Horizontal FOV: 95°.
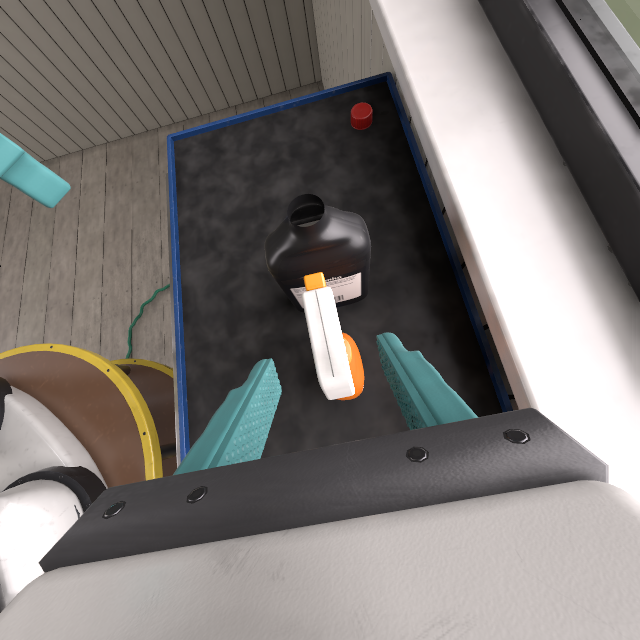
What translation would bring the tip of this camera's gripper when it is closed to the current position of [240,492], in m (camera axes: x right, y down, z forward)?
(-0.022, 0.010, -0.120)

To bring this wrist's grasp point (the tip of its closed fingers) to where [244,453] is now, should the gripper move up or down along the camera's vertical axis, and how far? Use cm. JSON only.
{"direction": "down", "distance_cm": 2.5}

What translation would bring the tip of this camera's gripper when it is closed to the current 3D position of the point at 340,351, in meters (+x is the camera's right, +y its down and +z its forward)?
(0.010, -0.005, 0.027)

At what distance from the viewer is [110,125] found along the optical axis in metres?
1.898

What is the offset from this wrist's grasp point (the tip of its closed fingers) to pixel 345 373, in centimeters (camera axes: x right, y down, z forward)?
(1.3, 1.1, 2.5)

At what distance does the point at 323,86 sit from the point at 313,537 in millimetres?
2379

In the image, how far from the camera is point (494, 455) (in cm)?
5.7

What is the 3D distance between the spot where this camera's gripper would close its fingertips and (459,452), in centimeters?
12.6

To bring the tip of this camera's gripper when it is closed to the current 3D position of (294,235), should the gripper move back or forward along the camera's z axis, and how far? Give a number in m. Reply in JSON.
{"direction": "forward", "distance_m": 0.091}

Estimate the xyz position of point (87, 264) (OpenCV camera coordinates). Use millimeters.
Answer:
(-1406, -336, 1752)

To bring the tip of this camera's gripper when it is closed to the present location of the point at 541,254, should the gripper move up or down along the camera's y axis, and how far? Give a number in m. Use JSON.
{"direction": "up", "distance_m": 0.096}

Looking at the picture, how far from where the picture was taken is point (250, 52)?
5.453 feet

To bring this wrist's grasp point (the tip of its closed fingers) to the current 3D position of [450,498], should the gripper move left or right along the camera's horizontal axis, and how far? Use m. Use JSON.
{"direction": "right", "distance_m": 0.019}

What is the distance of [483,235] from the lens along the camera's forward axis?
315 mm

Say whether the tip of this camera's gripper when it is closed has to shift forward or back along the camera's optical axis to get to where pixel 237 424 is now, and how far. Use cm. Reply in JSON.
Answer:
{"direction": "back", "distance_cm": 6.9}

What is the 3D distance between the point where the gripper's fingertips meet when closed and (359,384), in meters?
0.157

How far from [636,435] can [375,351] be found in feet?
0.873

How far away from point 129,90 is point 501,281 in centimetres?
236.1

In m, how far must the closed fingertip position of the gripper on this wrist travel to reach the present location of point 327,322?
0.042

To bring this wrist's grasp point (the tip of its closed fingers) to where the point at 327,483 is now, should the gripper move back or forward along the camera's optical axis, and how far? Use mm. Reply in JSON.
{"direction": "back", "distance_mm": 123}
